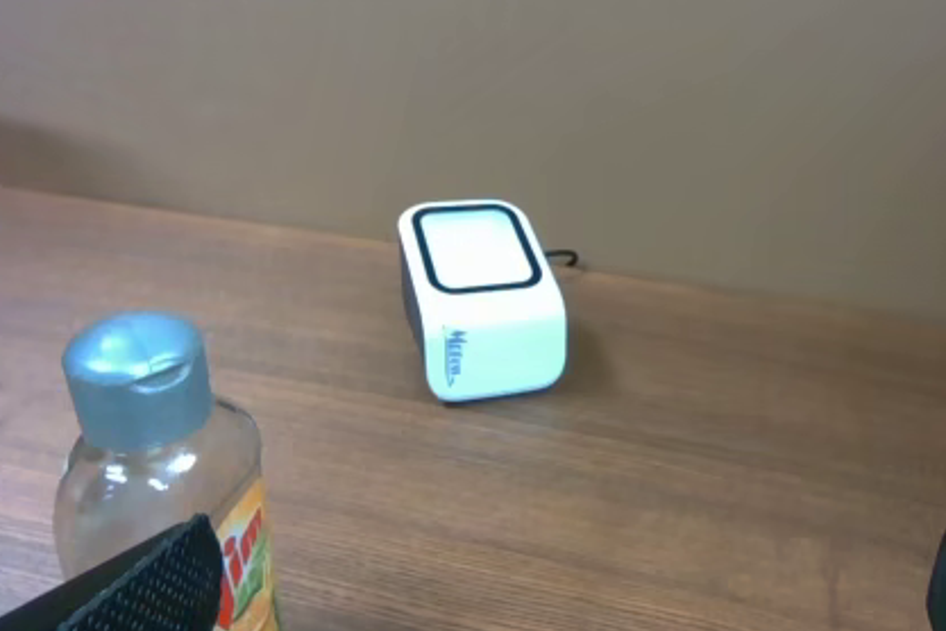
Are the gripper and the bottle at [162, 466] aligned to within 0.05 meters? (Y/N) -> N
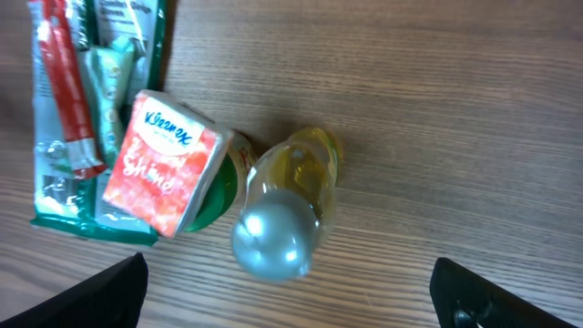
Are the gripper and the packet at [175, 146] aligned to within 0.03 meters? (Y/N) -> N
